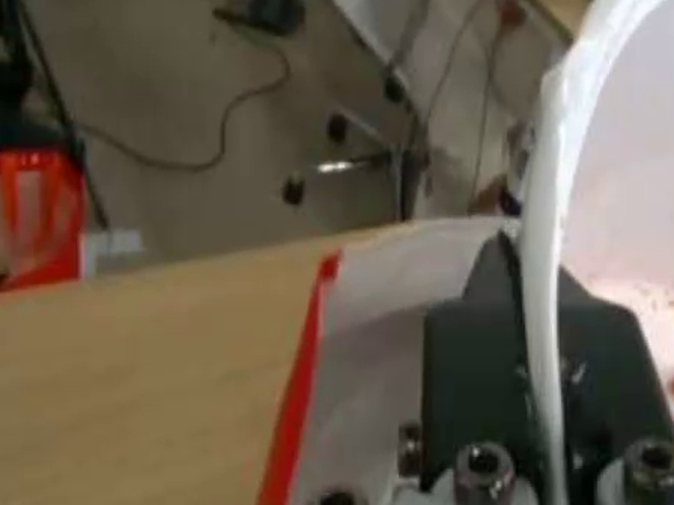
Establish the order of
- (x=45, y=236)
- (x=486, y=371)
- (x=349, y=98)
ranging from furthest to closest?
(x=349, y=98) → (x=45, y=236) → (x=486, y=371)

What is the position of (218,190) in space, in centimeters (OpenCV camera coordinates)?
(-32.5, -13.0, 216.7)

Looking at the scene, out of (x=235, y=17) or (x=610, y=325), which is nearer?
(x=610, y=325)

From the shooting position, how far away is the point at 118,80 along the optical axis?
2.40 meters

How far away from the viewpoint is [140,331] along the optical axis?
60.6 centimetres

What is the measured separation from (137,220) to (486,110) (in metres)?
0.94

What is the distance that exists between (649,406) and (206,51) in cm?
264.4

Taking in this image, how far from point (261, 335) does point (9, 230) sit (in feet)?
3.33

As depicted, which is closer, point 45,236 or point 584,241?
point 584,241

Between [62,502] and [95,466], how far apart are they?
0.094ft

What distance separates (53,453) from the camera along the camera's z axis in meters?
0.52

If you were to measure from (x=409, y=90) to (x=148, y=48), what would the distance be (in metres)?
1.11

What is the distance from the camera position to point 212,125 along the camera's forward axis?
2.36m

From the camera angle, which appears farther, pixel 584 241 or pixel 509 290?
pixel 584 241

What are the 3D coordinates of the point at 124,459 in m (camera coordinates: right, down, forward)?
(-0.143, 0.107, 0.525)

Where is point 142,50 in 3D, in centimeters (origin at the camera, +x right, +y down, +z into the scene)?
(-62.1, -49.2, 253.6)

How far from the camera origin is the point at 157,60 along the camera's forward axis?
252.1cm

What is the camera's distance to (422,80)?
69.80 inches

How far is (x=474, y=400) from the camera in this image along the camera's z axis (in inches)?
4.21

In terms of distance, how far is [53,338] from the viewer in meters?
0.58

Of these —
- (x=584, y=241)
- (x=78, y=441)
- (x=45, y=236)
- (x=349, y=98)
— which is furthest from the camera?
(x=349, y=98)

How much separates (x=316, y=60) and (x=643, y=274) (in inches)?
104.71

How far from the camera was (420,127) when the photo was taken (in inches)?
72.70
